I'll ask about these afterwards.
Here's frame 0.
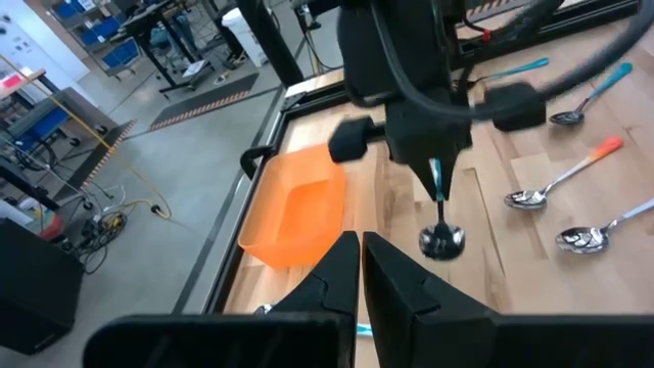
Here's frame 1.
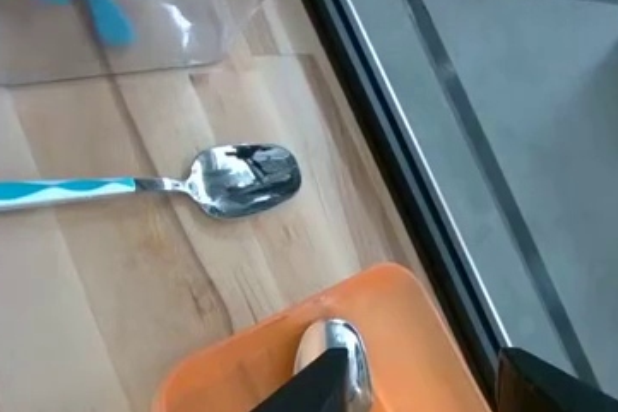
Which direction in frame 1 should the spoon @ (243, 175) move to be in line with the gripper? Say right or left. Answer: right
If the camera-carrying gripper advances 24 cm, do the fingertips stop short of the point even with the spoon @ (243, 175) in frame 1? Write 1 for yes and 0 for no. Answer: 0
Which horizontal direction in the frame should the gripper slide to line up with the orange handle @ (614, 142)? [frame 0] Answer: right
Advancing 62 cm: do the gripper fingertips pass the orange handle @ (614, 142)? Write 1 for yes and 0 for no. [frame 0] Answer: 1
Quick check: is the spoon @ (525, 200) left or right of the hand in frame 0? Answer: right
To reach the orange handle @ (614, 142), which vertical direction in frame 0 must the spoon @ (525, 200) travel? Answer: up
